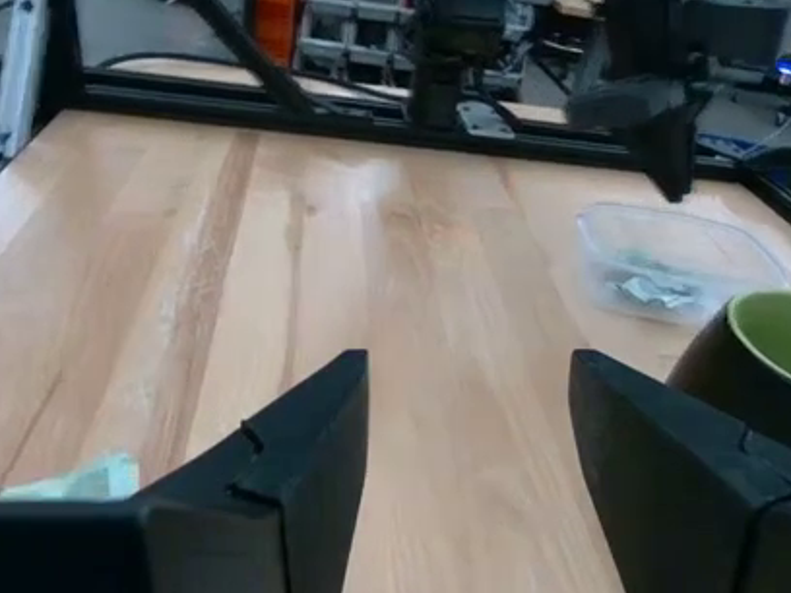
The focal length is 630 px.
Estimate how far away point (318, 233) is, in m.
0.474
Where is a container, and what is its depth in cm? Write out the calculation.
Location: (671, 262)
Endpoints: (582, 250), (786, 288)
Size in pixels = √((786 − 582)² + (288 − 250)²) = 208 px
Physical size ≈ 16.6 cm
Depth = focal length × physical size / size in pixels = 630 × 16.6 / 208 = 50.3 cm
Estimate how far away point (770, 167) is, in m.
0.706
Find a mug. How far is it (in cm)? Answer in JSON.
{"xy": [759, 373], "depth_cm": 24.6}
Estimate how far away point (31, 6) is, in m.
0.522
